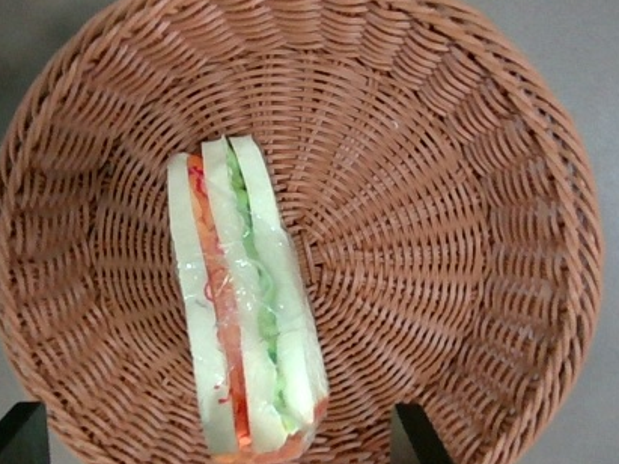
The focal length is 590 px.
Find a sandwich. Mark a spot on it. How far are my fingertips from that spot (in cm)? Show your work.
Where the fingertips would meet: at (224, 411), depth ≈ 16.3 cm
Sandwich: at (241, 306), depth ≈ 24.1 cm
Forward = object depth - fingertip depth = 24.1 - 16.3 = 7.8 cm
Right of the fingertips ≈ 0.1 cm
Down from the fingertips ≈ -1.9 cm
Total distance = sqrt(forward^2 + right^2 + down^2) = sqrt(7.8^2 + 0.1^2 + (-1.9)^2) = 8.0 cm
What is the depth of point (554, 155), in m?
0.250
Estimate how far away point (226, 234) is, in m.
0.260
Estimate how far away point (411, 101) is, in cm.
29.6
